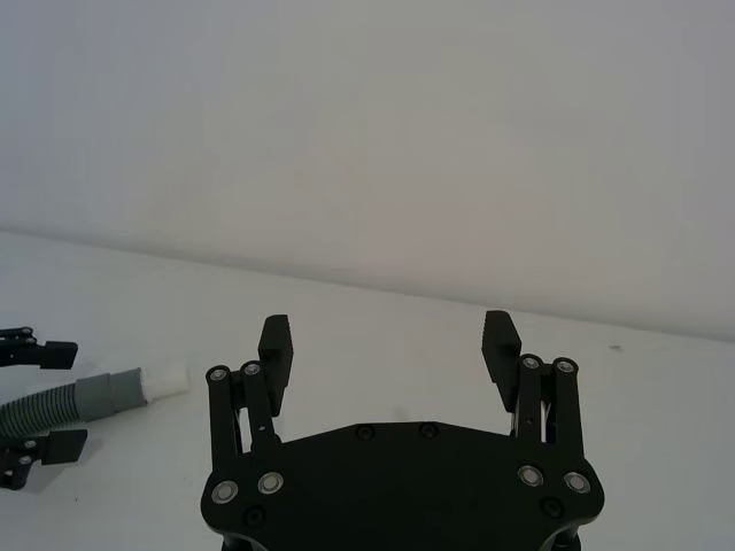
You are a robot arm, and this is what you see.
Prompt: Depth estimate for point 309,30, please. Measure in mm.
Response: Roughly 322 mm from the viewpoint.

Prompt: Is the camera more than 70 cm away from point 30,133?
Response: no

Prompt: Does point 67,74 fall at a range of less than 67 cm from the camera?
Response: yes

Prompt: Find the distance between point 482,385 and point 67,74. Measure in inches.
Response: I get 17.4 in.

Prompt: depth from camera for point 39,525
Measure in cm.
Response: 21.7 cm from the camera.

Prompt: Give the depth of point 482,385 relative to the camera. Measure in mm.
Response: It's about 303 mm away.

